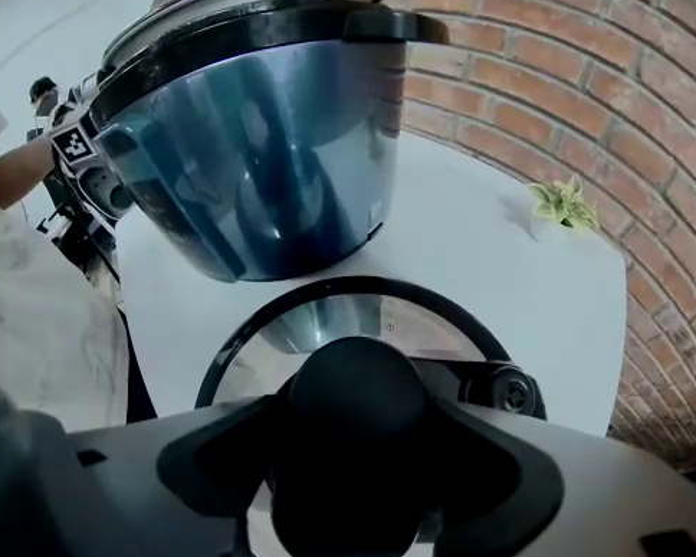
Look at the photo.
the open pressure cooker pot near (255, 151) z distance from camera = 10.3 cm
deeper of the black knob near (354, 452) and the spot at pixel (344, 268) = the spot at pixel (344, 268)
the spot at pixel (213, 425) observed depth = 6.3 cm
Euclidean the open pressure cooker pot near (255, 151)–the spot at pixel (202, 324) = 17.6 cm
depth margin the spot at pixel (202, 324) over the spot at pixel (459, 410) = 11.9 cm
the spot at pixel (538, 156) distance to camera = 27.0 cm
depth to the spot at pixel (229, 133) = 9.0 cm
